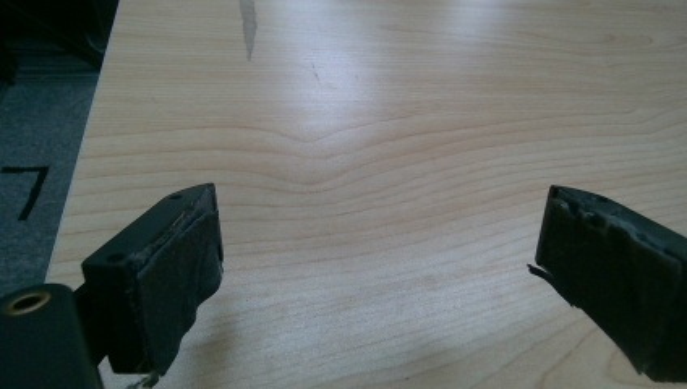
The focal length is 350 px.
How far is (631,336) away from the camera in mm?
69

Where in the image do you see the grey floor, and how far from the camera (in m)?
[36,122], 0.952 m

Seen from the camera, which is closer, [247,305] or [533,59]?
[247,305]

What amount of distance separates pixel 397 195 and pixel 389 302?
0.048 m

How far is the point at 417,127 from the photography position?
0.594ft

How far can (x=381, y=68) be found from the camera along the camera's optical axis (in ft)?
0.686

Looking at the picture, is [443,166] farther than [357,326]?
Yes

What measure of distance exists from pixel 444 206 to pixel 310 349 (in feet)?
0.266

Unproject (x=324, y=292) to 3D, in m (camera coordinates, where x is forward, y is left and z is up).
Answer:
(0.119, 0.006, -0.033)

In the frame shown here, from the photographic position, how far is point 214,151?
14.9 cm

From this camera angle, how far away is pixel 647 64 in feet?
0.904

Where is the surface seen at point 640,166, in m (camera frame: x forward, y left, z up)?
(0.193, -0.164, 0.016)

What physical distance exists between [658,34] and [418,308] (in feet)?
1.232

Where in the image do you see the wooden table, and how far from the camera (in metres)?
(389, 122), 0.180 metres

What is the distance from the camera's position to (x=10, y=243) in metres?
0.748

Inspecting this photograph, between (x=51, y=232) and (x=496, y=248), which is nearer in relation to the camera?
(x=496, y=248)

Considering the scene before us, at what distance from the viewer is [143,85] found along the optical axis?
16.7 cm

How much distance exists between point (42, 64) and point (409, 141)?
135.2 cm

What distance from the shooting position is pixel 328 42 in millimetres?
217
